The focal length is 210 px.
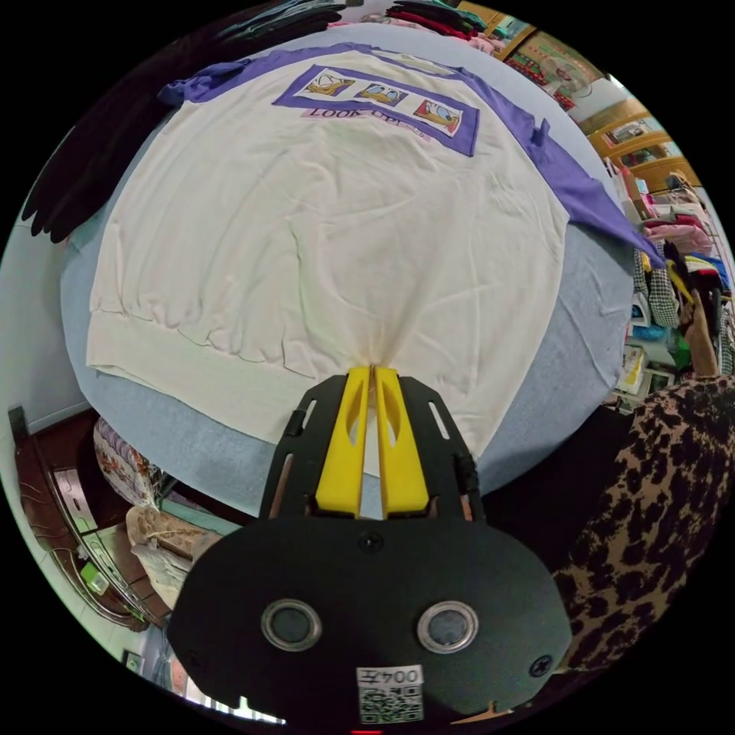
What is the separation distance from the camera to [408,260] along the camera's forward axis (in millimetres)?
161

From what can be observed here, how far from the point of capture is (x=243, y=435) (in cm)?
17.1

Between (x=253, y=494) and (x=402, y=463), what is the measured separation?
0.652 ft

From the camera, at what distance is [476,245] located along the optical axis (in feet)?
0.545

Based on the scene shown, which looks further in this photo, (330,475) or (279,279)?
(279,279)

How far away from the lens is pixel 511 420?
20.5 centimetres

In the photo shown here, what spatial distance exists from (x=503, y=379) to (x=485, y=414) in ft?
0.130

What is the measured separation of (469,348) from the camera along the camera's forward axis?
7.10 inches

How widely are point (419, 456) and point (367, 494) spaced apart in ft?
0.516

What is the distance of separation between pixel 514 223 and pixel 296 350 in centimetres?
25.7

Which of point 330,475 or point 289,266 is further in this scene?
point 289,266

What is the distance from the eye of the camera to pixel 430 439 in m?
0.080

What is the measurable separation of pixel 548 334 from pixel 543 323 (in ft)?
0.051

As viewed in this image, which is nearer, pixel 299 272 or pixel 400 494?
pixel 400 494

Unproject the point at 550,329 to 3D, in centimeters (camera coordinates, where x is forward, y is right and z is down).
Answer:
(19.3, 20.6, -5.2)

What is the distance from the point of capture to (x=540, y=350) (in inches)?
7.67

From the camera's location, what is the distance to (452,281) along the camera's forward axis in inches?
6.64

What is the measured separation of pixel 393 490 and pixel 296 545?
0.112 feet

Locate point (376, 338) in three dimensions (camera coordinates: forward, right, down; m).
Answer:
(0.166, 0.005, -0.028)

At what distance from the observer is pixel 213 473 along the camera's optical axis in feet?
0.575

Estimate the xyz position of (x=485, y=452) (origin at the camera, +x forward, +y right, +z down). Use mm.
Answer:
(208, 126, 85)
